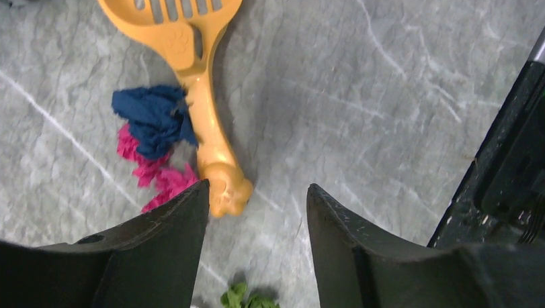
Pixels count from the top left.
Q1. How long would a straight line from the surface at (117, 66) to the surface at (353, 56) be? Answer in a sentence.
A1. It's about 0.175 m.

Q2. Which sits in front relative to the camera, the surface at (525, 239) or the surface at (137, 228)? Answer in a sentence.
A2. The nearer one is the surface at (137, 228).

Q3. How far off is the surface at (361, 136) from whoever took this picture? Tell me briefly.
A3. About 0.223 m.

Q4. 0.094 m: is the surface at (461, 146) farther than that from the camera?
A4. Yes.

Q5. Tell me if the surface at (353, 56) is nearer to the camera than 0.4 m.
A5. Yes.

Q6. From this vantage point, how far off is the surface at (117, 66)? Answer in a sentence.
A6. That's 0.214 m.

Q7. please estimate depth for the surface at (478, 261)
Answer in a sentence.
A7. It's roughly 0.034 m from the lens.

